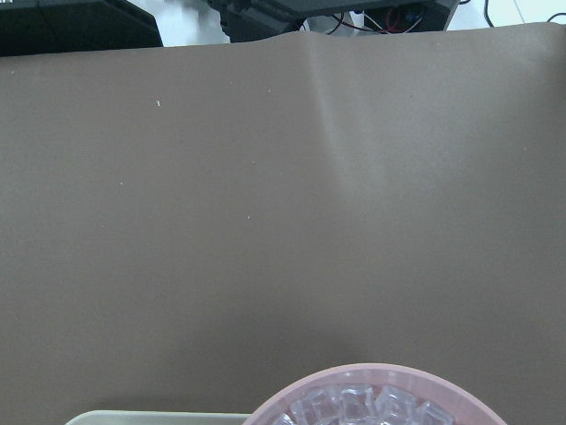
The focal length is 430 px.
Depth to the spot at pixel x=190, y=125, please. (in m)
0.429 m

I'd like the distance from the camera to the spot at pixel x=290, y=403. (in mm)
254 mm

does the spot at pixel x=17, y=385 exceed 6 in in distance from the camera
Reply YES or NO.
YES

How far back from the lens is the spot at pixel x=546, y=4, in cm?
66.3 cm

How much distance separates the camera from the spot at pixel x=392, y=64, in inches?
18.3 in

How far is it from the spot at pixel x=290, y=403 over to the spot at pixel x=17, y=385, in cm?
22.6 cm

